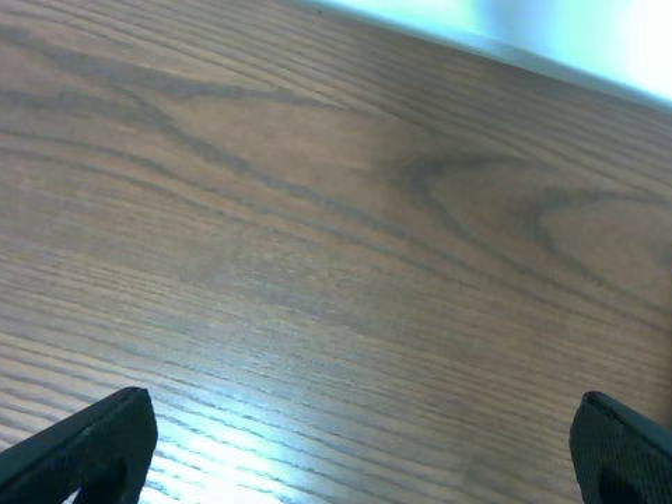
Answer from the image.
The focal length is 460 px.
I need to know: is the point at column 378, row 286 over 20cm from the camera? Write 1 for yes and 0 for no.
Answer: 1
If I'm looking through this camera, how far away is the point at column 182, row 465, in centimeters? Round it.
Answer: It's roughly 30cm from the lens.
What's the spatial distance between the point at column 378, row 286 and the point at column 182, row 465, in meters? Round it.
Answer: Close to 0.17m.
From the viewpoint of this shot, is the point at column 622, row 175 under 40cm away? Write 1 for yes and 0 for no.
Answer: 1
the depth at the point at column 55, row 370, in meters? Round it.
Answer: Its depth is about 0.30m.
